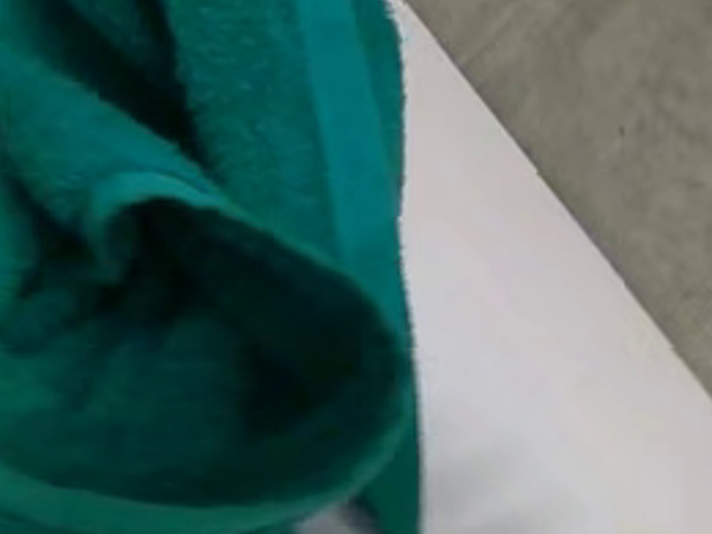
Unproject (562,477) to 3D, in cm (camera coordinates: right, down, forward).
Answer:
(8.4, 8.6, 43.3)

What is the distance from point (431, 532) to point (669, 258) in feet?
1.074

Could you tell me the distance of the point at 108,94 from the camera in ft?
0.936

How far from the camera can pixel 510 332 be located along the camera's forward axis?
1.619ft

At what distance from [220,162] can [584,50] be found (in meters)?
0.420

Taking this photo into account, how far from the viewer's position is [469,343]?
45.8 cm

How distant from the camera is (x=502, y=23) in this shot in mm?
677

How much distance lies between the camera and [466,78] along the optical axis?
0.694m

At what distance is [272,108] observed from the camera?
281mm

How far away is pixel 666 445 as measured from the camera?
1.724ft

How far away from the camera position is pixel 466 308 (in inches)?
18.86

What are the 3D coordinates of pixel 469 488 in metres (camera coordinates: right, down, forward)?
(0.041, 0.080, 0.385)

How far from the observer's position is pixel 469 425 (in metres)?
0.414

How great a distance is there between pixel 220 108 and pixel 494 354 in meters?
0.228

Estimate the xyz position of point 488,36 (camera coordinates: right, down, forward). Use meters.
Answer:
(0.085, -0.145, 0.683)

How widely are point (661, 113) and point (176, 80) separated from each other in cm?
41.0

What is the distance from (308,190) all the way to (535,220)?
1.129 feet
